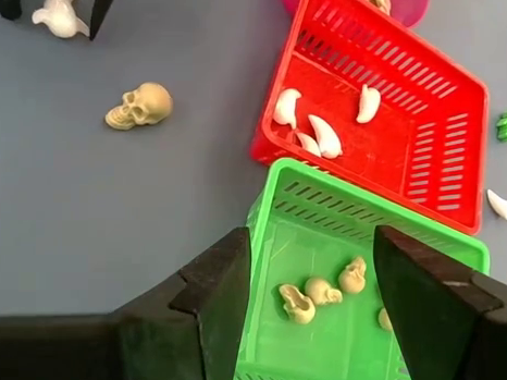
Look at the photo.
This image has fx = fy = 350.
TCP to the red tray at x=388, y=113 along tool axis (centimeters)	18.3
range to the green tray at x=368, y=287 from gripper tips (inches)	5.6
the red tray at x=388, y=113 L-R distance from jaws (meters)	right 0.074
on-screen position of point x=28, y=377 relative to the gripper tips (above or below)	below
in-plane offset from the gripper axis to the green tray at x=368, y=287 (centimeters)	right 4.8, down 8.7
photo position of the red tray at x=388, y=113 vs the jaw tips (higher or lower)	higher
